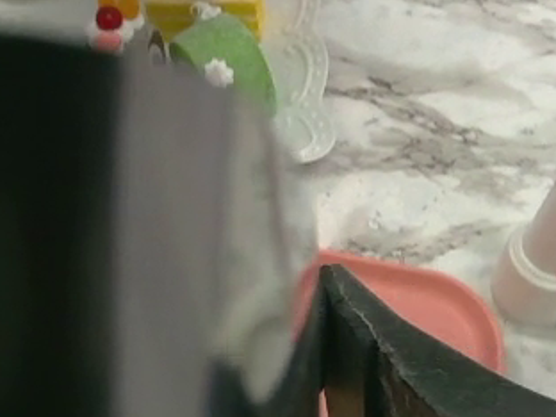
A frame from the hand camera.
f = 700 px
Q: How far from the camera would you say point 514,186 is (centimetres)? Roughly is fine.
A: ~36 centimetres
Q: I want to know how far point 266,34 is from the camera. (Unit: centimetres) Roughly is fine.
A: ~41 centimetres
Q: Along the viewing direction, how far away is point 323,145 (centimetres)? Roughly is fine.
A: ~37 centimetres
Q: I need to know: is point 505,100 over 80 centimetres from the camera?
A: no
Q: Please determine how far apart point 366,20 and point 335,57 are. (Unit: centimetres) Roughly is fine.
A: ~4 centimetres
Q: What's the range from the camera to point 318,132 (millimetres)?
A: ~379 millimetres
